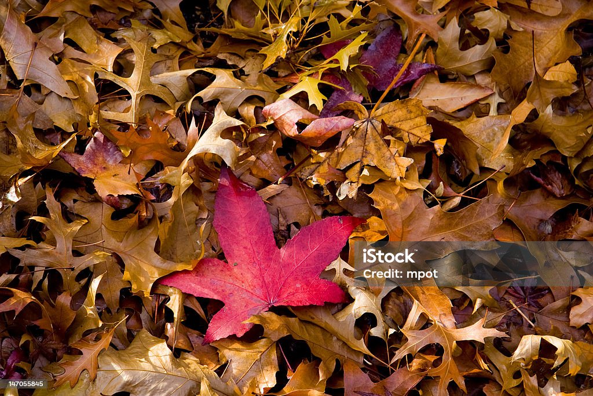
The segment joining the maple leaf shape located at 262,261 and the leaf stem located at 399,73 has a length of 0.160 m.
Of the two objects, the leaf stem located at 399,73 and the maple leaf shape located at 262,261, the larger is the maple leaf shape.
Measured from the camera, the leaf stem located at 399,73 is 0.424 m away.
